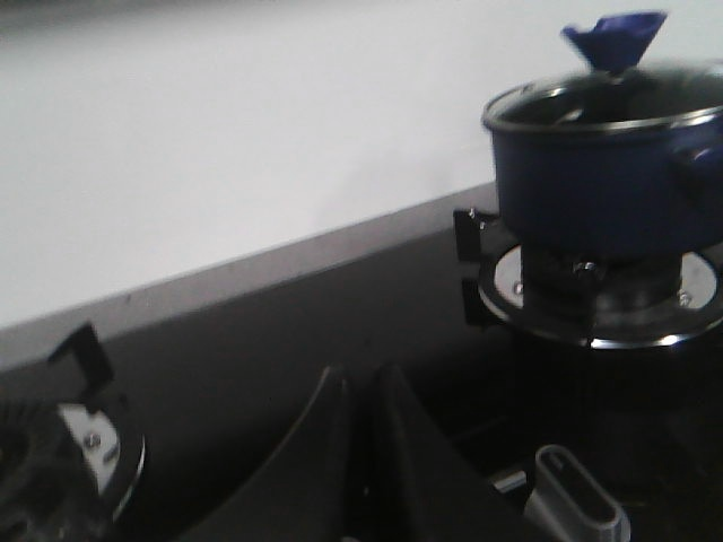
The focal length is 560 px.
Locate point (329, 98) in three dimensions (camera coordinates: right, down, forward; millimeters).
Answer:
(-34, -155, 576)

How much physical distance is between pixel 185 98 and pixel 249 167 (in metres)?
0.088

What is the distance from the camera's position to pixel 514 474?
284mm

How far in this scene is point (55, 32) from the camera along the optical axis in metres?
0.463

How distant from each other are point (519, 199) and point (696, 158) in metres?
0.099

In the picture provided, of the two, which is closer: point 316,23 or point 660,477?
point 660,477

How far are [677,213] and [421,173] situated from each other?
1.182ft

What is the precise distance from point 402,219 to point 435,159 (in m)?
0.086

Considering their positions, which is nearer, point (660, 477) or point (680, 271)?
point (660, 477)

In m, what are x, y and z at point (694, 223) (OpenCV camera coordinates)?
(0.185, -0.014, 0.314)

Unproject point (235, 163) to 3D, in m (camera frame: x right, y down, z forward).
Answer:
(-0.127, -0.086, 0.561)

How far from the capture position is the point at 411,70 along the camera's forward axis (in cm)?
60.0

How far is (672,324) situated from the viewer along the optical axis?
0.359 meters

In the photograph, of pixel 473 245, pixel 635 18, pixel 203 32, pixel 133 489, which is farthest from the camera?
pixel 203 32

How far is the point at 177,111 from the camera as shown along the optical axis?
1.716 ft

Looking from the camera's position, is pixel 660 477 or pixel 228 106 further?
pixel 228 106

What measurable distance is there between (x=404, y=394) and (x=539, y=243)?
11.17 inches

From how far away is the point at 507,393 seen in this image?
34.0cm

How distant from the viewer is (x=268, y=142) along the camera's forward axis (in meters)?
0.567

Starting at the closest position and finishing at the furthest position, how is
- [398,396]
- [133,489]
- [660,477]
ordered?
[398,396] → [660,477] → [133,489]

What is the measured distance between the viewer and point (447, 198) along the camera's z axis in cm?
66.1

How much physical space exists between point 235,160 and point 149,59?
0.388ft

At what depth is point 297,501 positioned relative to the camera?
6.2 cm
